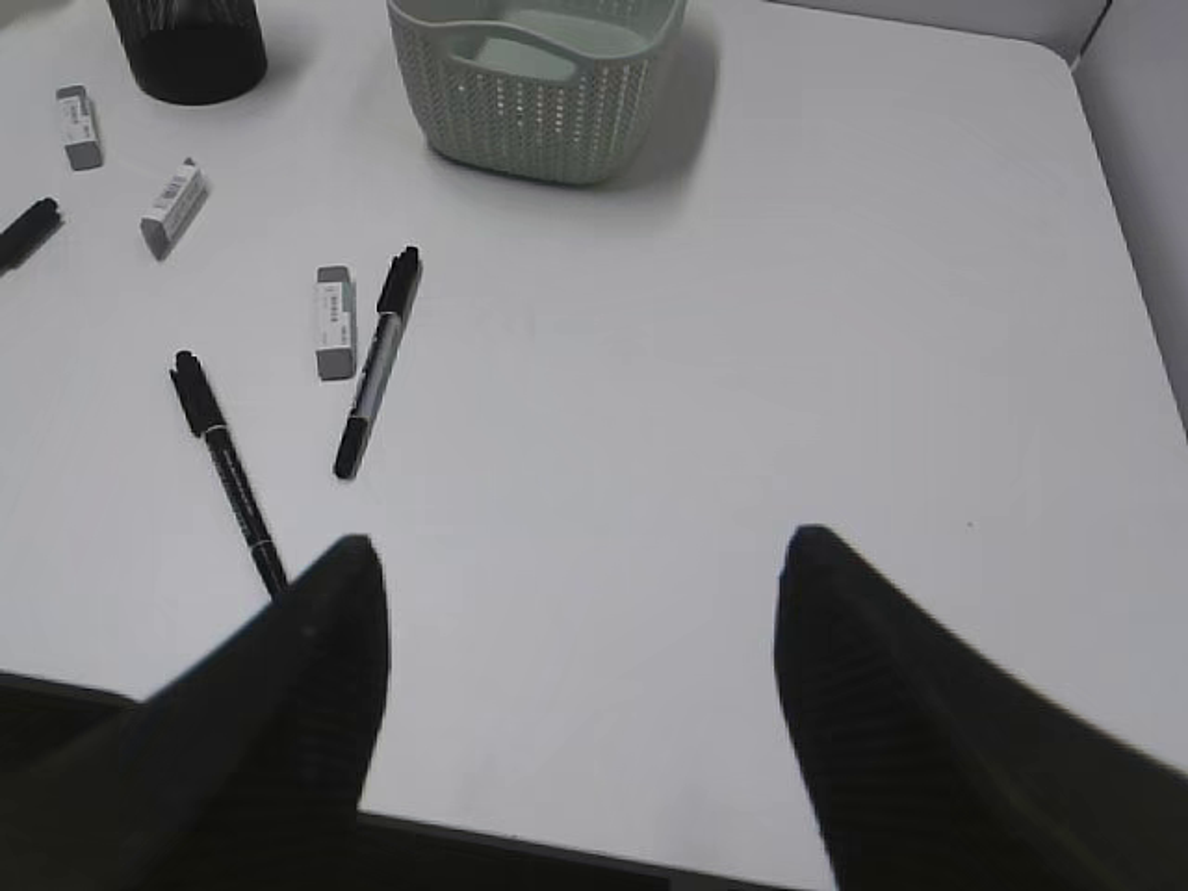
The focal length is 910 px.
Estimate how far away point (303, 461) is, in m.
0.392
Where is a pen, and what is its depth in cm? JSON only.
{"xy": [405, 268], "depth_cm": 45.6}
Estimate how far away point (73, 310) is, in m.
0.432
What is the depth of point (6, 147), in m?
0.499
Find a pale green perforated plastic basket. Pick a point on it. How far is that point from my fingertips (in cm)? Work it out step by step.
Where the fingertips would meet: at (588, 601), depth ≈ 12.1 cm
Pale green perforated plastic basket: at (526, 88), depth ≈ 45.8 cm
Ahead = object depth − fingertip depth = 45.8 − 12.1 = 33.7 cm
Right of the fingertips ≈ -3.5 cm
Down from the fingertips ≈ -18.7 cm
Straight-line distance = √(ahead² + right² + down²) = √(33.7² + (-3.5)² + (-18.7)²) = 38.7 cm
